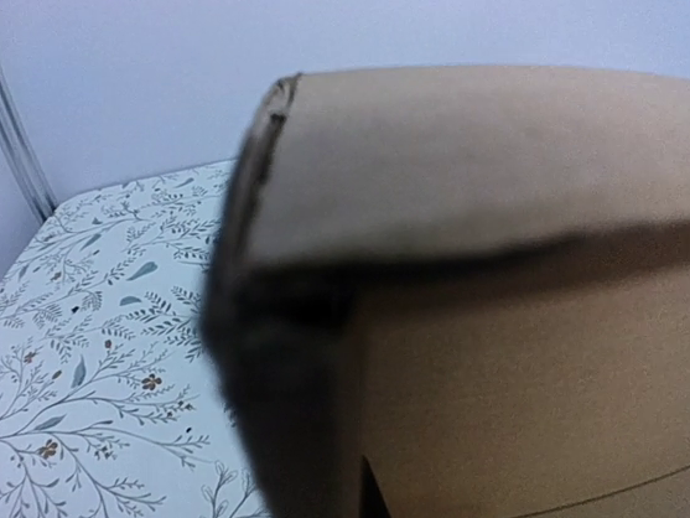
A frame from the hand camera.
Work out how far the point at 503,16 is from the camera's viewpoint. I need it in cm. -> 41.9 cm, roughly.
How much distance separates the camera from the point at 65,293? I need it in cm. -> About 34.6 cm.
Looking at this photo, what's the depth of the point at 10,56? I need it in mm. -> Close to 391 mm.
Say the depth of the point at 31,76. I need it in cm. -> 41.5 cm.
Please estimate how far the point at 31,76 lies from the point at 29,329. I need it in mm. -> I'd say 347 mm.
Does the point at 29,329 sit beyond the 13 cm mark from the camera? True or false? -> true
